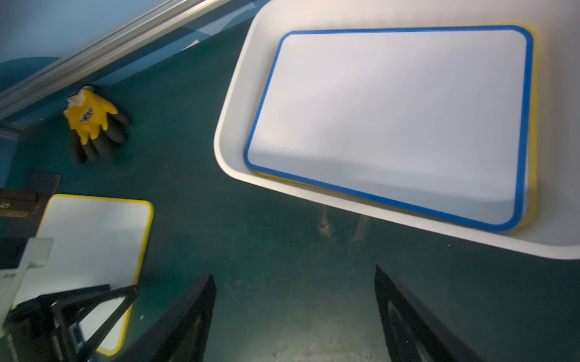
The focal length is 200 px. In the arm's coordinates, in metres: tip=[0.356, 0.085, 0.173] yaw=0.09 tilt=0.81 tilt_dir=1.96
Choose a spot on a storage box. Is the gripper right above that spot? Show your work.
Storage box: at (233, 94)
Going straight down, the gripper lands at: (330, 259)
Error right in the image ≈ -0.114 m
Error up in the image ≈ 0.197 m
Image right, in the arm's axes = (cos(yaw), sin(yaw)) = (cos(0.09), sin(0.09)) = (0.996, 0.090)
Image up, in the arm's axes = (-sin(yaw), cos(yaw)) = (-0.090, 0.996)
Move = error right × image right + error up × image up = -0.114 × (0.996, 0.090) + 0.197 × (-0.090, 0.996) = (-0.131, 0.186) m
Target = tip + move = (0.356, 0.085) + (-0.131, 0.186) = (0.225, 0.271) m
Length of the move = √((-0.131)² + 0.186²) = 0.228 m
Lined up (within 0.02 m)? 0.228 ≥ 0.02, so no
